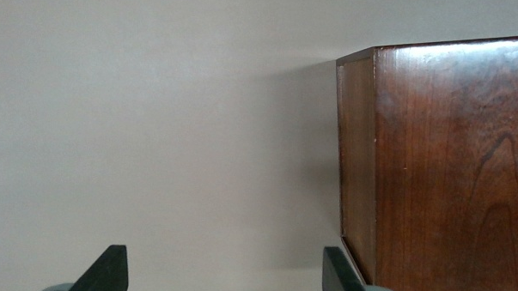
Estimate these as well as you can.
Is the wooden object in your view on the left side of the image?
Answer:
No, the wooden object is on the right side of the image.
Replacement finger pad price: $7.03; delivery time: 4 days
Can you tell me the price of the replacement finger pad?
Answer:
The replacement finger pad costs $7.03.
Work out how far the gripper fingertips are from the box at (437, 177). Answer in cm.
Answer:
35 cm
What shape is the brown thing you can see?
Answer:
It is boxy, with flat sides and straight edges.
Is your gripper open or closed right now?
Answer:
My gripper is open, with its two fingers spread well apart.
